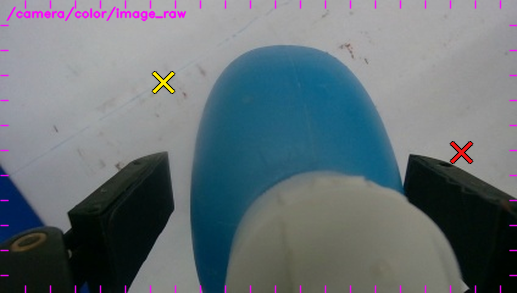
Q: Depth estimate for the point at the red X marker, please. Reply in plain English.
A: Depth: 9.2 inches.
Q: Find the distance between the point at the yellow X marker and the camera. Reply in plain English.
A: It's about 8.4 inches away.
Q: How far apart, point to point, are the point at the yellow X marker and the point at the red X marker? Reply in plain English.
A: ~10.4 inches
